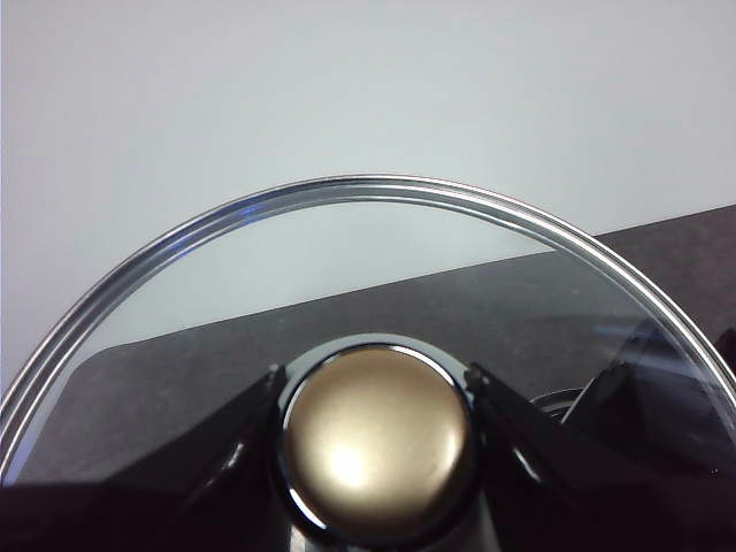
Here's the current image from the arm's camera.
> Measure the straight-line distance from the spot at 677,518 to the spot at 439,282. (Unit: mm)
I get 859 mm.
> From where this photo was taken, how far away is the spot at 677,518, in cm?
Somewhere near 5.3 cm.
